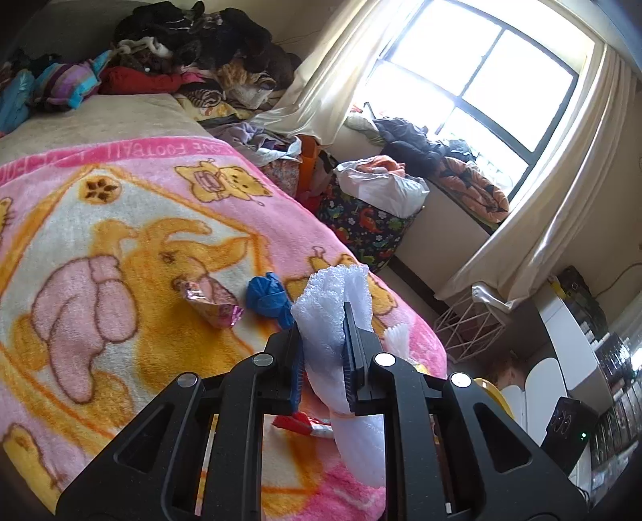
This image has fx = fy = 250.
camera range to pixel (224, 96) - 4.0 ft
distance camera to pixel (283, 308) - 1.0 ft
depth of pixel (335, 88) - 4.7 ft
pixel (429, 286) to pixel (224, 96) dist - 6.0 ft
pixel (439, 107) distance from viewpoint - 5.9 ft
